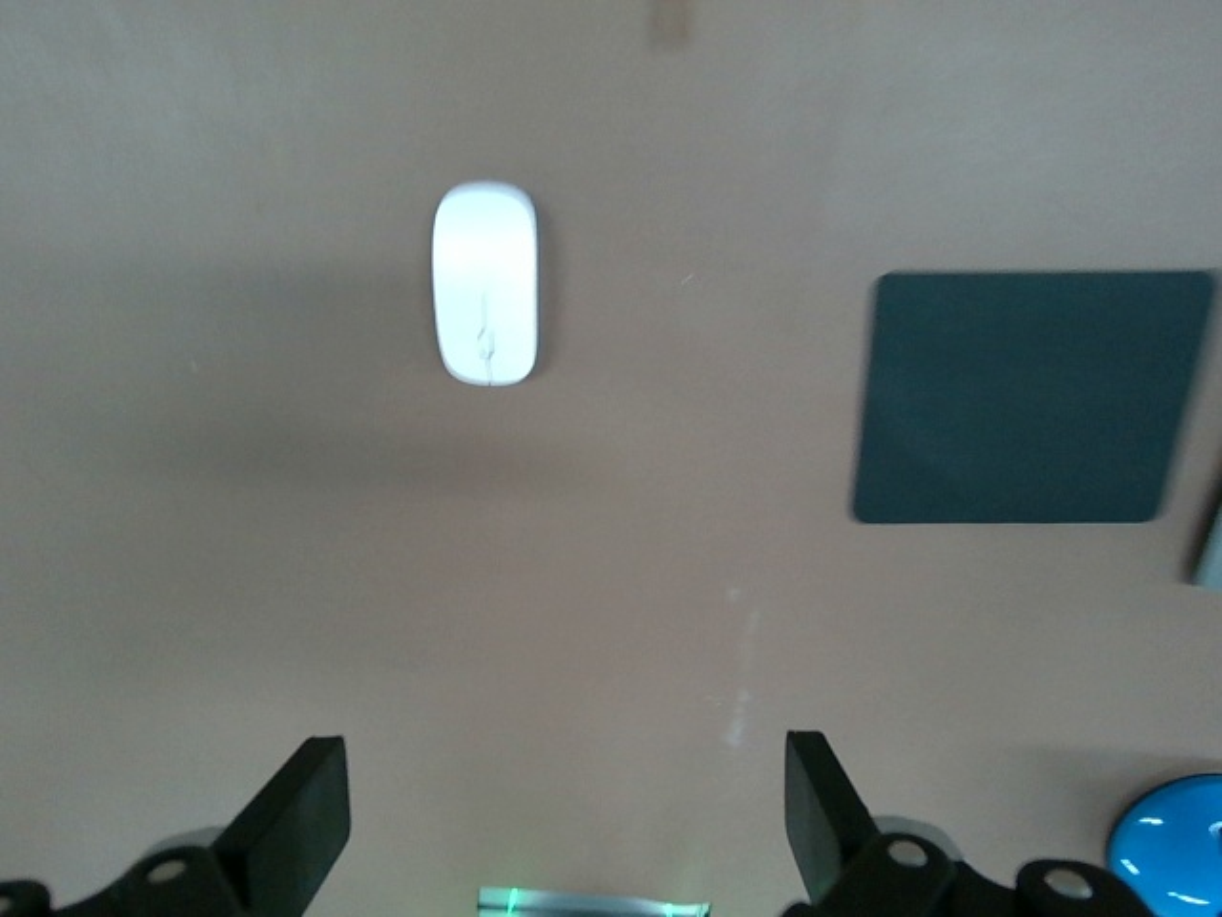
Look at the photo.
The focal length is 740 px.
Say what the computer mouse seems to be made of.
Smooth, glossy plastic
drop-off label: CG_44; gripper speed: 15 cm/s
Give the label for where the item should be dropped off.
CG_44
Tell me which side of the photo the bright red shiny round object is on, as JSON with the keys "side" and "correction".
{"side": "right", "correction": "The shiny round object is blue, not red."}
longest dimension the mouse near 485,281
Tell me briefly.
Around 116 millimetres long.
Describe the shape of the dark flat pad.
It is a rectangle with rounded corners.
